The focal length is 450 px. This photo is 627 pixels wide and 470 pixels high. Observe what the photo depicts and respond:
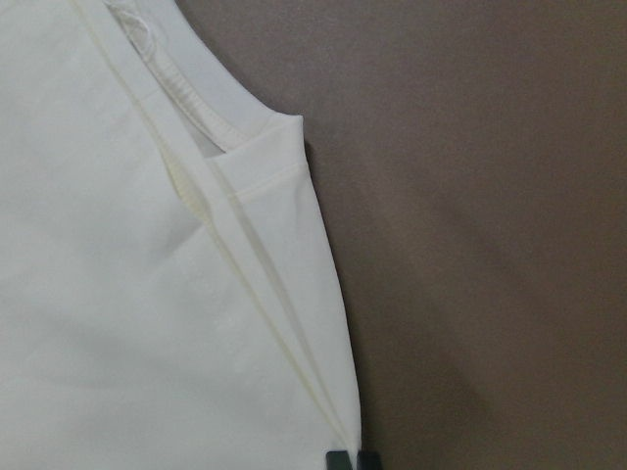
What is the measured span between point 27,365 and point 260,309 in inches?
4.50

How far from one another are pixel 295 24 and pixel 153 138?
85 mm

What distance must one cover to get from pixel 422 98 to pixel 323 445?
5.84 inches

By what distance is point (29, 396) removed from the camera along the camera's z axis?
7.99 inches

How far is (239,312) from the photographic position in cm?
18.6

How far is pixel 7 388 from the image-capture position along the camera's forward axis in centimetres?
20.5

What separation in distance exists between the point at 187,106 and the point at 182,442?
0.147 meters

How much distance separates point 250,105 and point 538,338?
0.155 metres

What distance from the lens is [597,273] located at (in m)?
0.179

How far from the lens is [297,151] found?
193mm

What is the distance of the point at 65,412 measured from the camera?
0.199 m

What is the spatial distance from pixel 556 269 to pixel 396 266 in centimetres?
6.3

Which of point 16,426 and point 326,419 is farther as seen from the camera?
point 16,426

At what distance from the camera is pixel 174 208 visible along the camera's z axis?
0.203 m

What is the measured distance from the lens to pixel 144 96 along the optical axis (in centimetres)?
21.3

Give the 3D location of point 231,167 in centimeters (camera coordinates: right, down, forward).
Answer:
(-3.7, -2.9, 20.0)

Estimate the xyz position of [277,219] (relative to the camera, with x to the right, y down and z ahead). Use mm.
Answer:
(-16, -6, 191)

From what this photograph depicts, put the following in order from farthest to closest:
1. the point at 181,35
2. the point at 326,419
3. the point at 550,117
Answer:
the point at 181,35, the point at 550,117, the point at 326,419

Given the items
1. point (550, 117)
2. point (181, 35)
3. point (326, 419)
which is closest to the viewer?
point (326, 419)

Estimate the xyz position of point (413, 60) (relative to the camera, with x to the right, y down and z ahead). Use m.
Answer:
(0.045, -0.078, 0.204)

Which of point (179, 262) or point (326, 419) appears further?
point (179, 262)

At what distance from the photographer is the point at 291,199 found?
0.192 metres

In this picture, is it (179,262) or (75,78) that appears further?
(75,78)
